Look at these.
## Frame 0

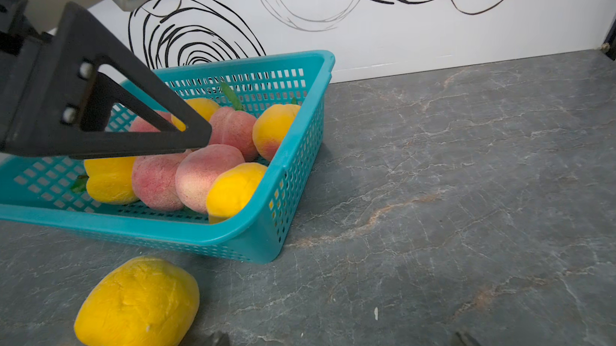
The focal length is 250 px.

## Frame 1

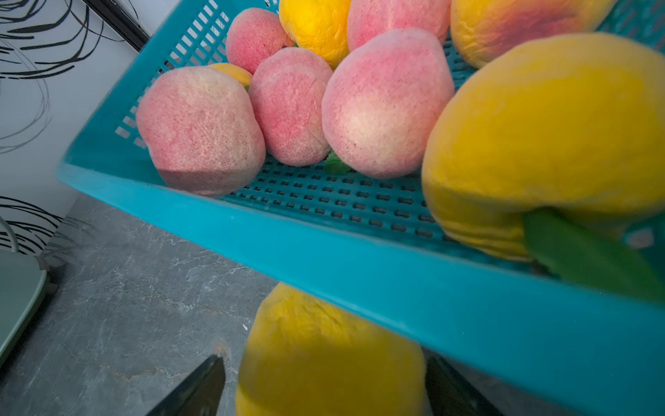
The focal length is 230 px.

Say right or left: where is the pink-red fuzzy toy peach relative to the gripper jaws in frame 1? Left.
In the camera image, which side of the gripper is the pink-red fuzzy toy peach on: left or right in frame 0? Left.
